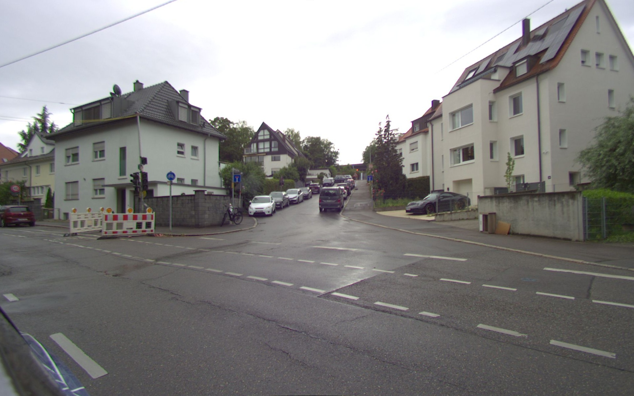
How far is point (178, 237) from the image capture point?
1480 cm

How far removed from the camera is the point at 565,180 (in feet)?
70.3

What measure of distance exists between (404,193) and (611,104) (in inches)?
637

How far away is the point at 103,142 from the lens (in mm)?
26481

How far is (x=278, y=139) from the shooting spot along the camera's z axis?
2935 inches

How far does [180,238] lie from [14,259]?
5.88 m

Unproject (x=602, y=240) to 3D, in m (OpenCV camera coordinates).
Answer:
(8.86, 1.29, 10.06)

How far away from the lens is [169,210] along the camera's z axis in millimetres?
18784

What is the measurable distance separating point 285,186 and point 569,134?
2852 centimetres

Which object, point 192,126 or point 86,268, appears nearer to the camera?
point 86,268

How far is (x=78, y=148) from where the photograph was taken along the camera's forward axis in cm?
2858

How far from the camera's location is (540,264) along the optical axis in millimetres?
6982

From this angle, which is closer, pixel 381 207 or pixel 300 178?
pixel 381 207

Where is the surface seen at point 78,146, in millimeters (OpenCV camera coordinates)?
(-20191, -4243, 28429)

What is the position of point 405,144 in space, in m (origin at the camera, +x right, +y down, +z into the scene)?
(13.80, -7.62, 48.84)

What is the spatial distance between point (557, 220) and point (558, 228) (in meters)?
0.25

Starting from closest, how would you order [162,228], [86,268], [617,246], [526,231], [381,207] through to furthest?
[86,268], [617,246], [526,231], [162,228], [381,207]

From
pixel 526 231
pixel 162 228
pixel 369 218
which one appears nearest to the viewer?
pixel 526 231

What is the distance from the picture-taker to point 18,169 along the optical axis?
4632 centimetres

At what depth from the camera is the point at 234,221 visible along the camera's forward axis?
18.6 metres

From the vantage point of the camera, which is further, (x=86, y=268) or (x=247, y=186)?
(x=247, y=186)

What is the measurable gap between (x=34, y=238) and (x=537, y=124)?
96.9 feet

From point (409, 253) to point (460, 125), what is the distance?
74.0 ft
